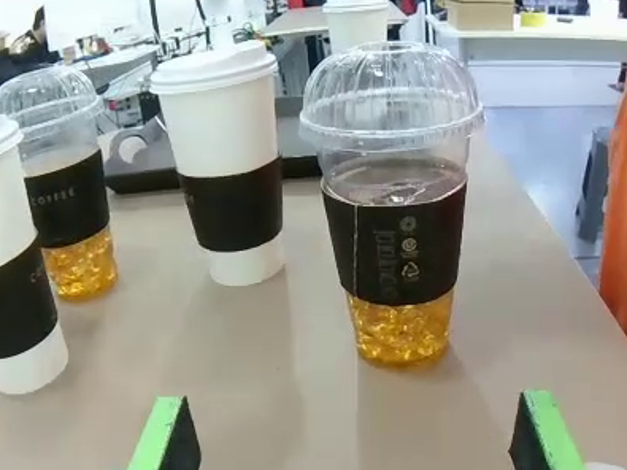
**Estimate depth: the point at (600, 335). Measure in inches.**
Maybe 12.7 inches.

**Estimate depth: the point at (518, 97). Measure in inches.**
Maybe 164.5 inches.

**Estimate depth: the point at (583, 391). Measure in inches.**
Maybe 11.2 inches.

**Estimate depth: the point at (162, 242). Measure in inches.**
Maybe 20.4 inches.

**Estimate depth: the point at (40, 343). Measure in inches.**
Maybe 13.2 inches.

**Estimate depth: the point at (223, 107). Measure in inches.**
Maybe 14.2 inches.

